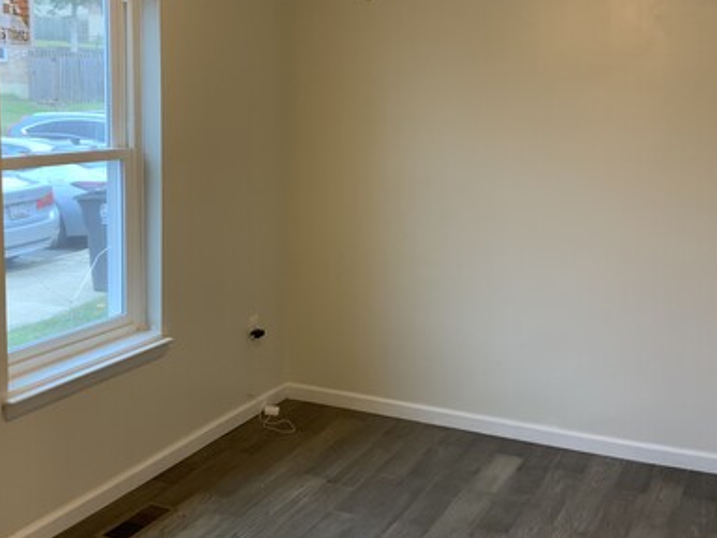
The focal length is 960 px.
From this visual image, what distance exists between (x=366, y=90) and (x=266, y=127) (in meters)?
0.49

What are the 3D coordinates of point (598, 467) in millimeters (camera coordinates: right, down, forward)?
(980, 813, 4063)

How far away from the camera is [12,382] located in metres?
3.08

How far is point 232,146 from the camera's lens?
409cm

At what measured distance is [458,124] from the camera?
421cm

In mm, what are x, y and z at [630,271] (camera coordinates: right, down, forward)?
(1113, 8, 4044)

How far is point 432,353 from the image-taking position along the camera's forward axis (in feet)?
14.6

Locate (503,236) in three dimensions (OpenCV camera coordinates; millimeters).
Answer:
(625, -144, 4218)

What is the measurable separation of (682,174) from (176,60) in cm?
205

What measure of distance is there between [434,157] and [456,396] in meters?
1.09

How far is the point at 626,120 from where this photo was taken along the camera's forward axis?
394cm

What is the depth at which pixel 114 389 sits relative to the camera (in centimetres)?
349

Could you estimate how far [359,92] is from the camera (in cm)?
438

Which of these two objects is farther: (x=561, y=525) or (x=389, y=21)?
(x=389, y=21)

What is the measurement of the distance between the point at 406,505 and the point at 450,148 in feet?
5.09

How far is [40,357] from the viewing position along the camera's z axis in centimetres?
325

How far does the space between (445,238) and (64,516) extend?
2009 mm

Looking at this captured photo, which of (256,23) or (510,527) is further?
(256,23)

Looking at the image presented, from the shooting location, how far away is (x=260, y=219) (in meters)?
4.39

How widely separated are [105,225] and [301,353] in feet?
4.81
